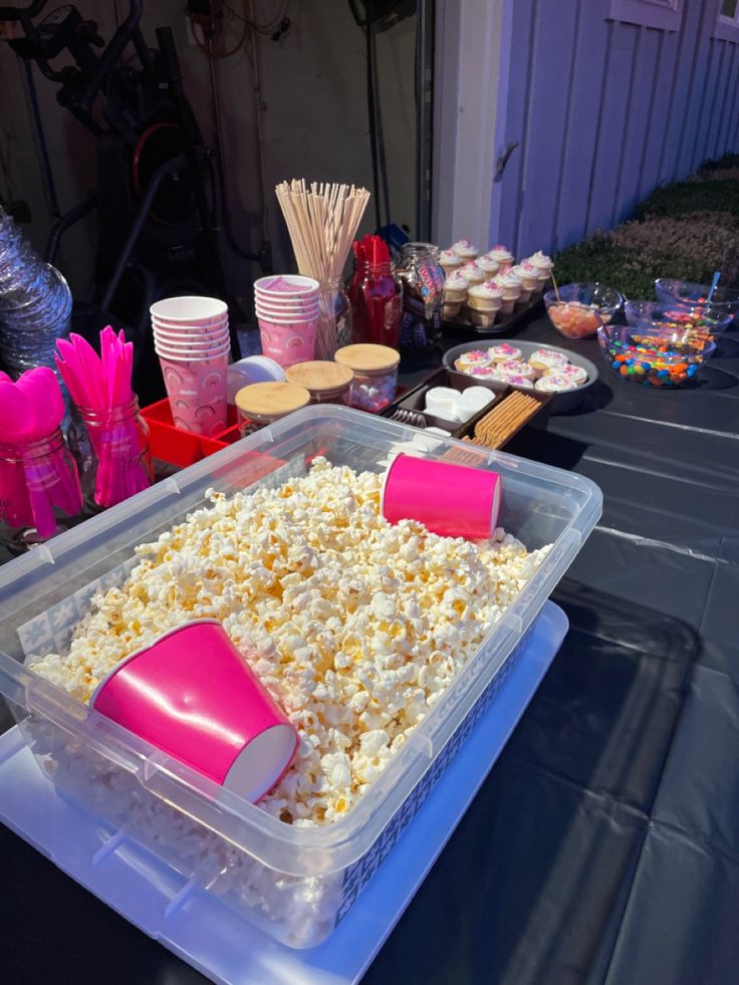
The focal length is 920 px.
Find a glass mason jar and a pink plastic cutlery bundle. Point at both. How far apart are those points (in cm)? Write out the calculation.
Glass mason jar: at (110, 453), depth: about 93.1 cm
Pink plastic cutlery bundle: at (106, 412), depth: about 91.0 cm
Difference in the image plane: about 4.0 cm
Depth difference = 93.1 - 91.0 = 2.1 cm
Straight-line distance = sqrt(difference in the image plane^2 + depth difference^2) = sqrt(4.0^2 + 2.1^2) = 4.5 cm
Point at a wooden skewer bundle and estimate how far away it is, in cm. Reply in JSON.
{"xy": [321, 239], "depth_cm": 122.8}
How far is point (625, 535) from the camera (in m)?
1.033
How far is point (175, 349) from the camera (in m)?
1.036
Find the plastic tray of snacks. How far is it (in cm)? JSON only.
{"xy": [472, 423], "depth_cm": 109.5}
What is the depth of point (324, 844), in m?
0.575
